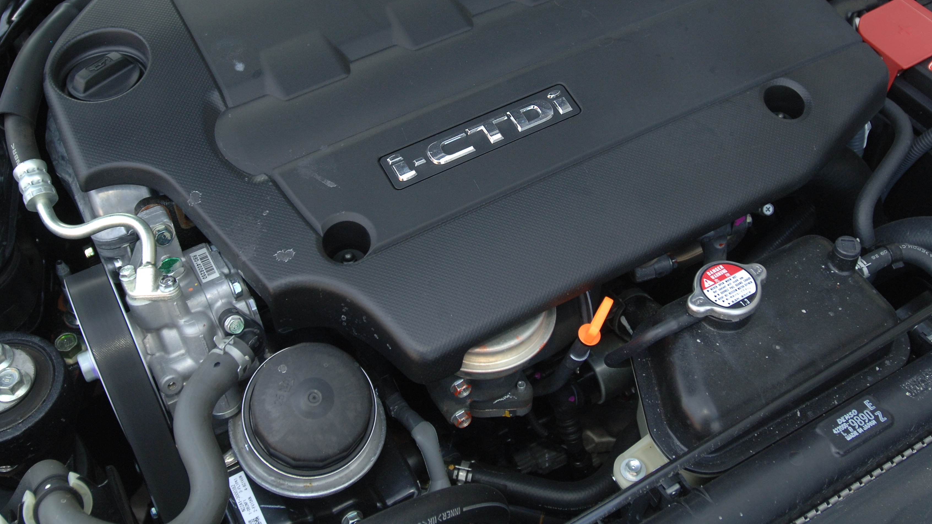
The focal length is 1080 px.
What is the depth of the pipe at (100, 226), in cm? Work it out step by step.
Edges: (36, 206), (155, 245)
Actual size ≈ 10.0 cm
Size in the image = √((155 − 36)² + (245 − 206)²) = 125 px
Depth = focal length × actual size ÷ size in the image = 1080 × 10.0 ÷ 125 = 86.4 cm
